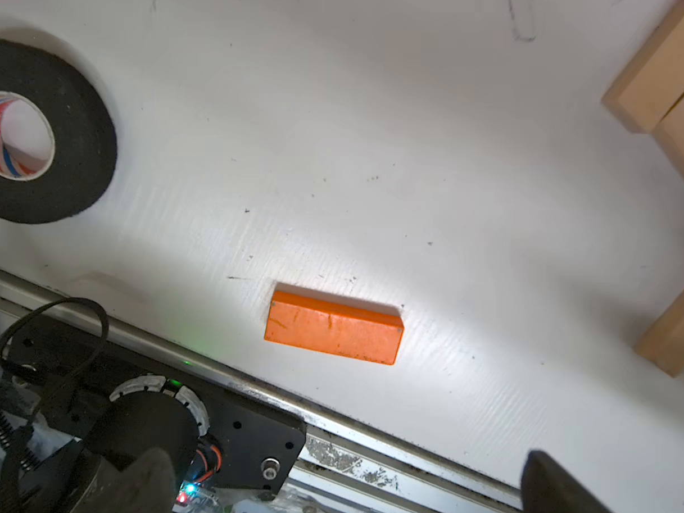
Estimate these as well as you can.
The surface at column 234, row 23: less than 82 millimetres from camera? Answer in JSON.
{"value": false}
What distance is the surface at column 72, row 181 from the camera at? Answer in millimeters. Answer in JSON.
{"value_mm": 204}
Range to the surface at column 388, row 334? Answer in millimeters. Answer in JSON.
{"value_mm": 244}
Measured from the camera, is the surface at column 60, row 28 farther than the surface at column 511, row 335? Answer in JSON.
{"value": false}
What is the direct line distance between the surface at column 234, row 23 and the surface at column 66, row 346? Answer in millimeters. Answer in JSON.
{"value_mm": 208}
